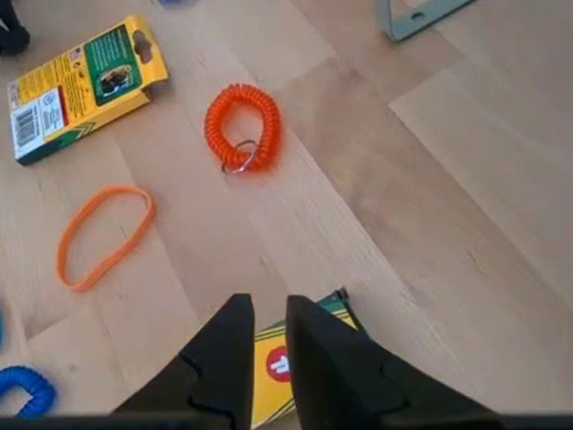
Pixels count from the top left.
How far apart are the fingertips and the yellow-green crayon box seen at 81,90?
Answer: 25.7 centimetres.
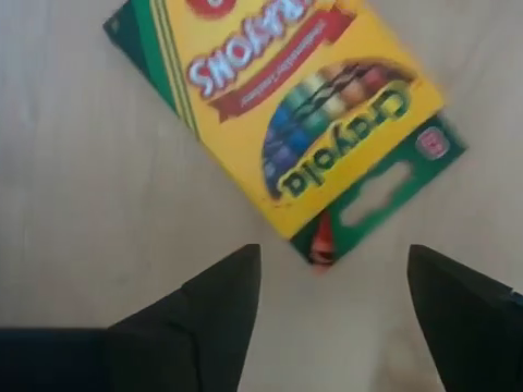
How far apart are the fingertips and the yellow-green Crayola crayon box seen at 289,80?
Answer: 6.3 centimetres.
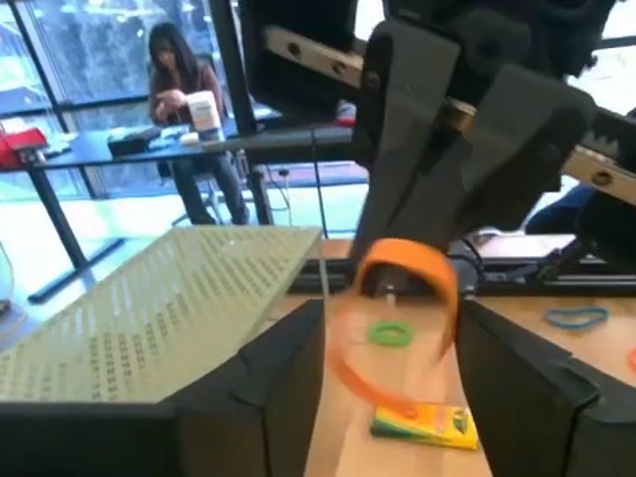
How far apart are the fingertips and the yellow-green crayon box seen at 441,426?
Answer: 33.2 centimetres.
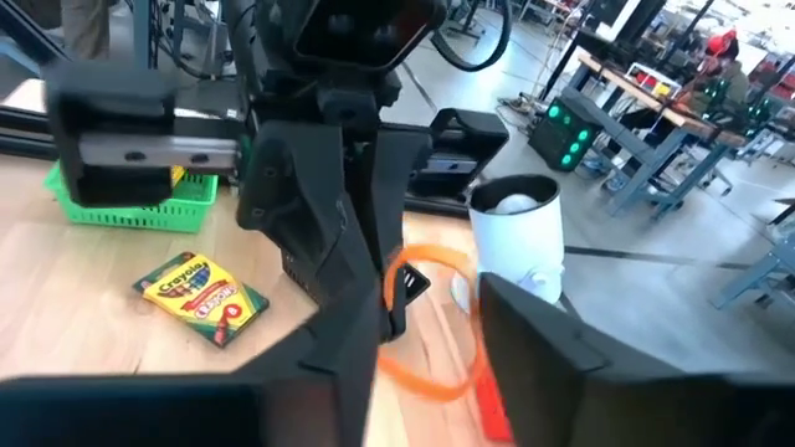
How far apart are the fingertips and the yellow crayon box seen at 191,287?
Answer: 37.6 centimetres.
